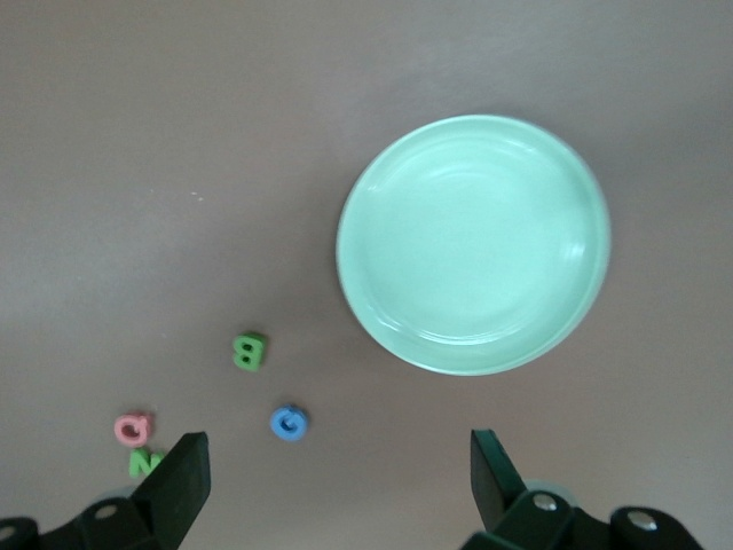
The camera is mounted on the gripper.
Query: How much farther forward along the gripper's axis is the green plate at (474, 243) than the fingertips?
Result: about 0.194m
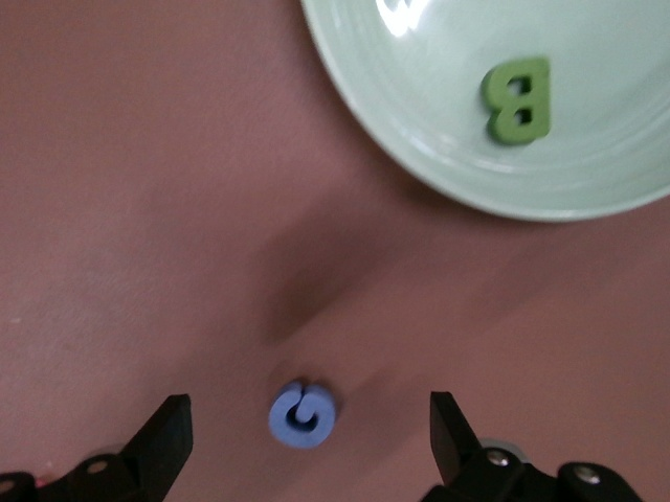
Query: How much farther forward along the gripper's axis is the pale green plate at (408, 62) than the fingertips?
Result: about 0.008m
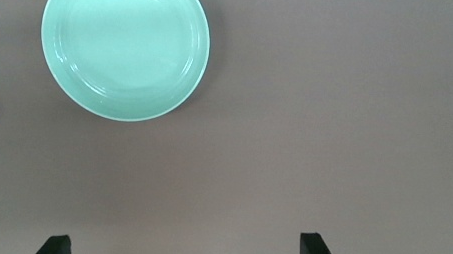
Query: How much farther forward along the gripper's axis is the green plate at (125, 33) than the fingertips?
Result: about 0.328m
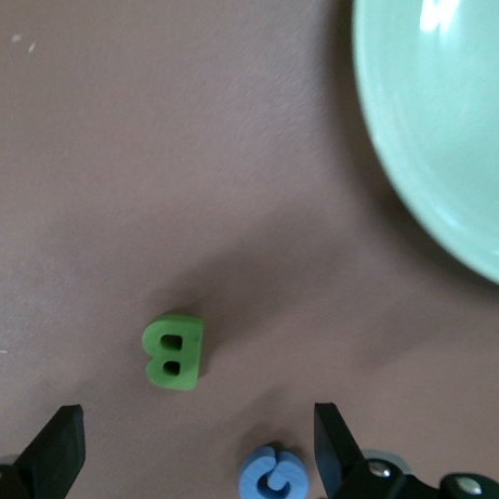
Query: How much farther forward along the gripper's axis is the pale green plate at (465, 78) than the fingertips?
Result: about 0.009m
